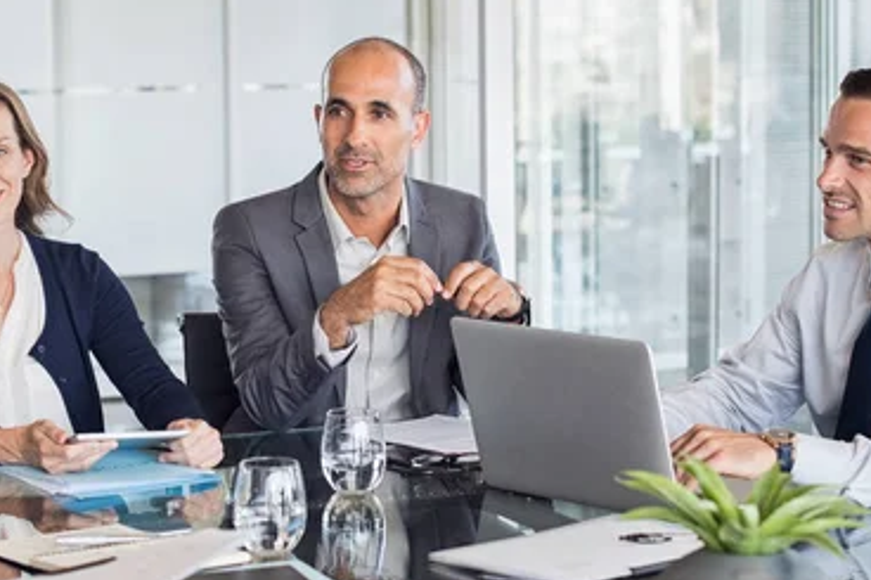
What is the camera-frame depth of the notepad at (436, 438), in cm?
324.8
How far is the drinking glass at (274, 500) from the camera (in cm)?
230.5
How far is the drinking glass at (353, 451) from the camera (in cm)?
264.6
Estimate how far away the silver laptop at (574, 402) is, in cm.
267.6
